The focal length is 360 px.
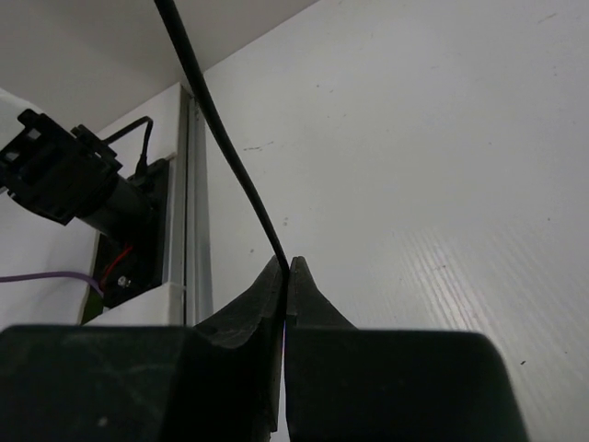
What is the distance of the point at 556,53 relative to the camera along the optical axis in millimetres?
299

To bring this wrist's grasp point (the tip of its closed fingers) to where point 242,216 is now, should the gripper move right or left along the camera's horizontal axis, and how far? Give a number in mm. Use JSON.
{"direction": "left", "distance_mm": 54}

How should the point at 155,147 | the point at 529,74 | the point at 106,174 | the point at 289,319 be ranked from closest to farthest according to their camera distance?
the point at 289,319, the point at 529,74, the point at 106,174, the point at 155,147

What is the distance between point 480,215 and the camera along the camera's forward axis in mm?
250

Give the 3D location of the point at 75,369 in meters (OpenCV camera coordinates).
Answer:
(-0.020, 0.013, 0.031)

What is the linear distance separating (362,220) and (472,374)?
0.265 m

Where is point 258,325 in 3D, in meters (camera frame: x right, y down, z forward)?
(-0.010, 0.023, 0.078)

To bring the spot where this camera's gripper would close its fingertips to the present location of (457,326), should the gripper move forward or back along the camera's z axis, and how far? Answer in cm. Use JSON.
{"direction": "forward", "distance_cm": 6.9}

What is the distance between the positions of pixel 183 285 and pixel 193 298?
25 mm

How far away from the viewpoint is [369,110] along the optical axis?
0.363m

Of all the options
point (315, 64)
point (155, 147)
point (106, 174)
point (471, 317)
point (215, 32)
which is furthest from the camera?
point (215, 32)

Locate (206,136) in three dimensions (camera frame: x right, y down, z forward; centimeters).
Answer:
(-12.7, -10.8, 47.9)

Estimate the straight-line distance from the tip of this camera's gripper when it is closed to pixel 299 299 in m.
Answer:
0.054

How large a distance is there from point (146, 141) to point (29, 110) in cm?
20.4

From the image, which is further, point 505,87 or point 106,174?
point 106,174

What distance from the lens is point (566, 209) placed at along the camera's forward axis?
22.7cm

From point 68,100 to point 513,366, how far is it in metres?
0.699

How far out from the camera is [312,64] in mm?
459

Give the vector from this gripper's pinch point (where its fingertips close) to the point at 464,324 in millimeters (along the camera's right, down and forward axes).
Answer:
(104, 45, 68)

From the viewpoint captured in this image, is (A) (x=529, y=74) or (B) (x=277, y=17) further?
(B) (x=277, y=17)

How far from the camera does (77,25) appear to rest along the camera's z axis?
51.9 cm

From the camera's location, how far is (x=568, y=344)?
18.9 cm

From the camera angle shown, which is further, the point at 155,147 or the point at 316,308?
the point at 155,147

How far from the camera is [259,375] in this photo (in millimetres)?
54

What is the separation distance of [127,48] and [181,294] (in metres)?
0.426

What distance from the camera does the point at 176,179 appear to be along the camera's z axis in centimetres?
44.9

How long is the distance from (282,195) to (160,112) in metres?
0.330
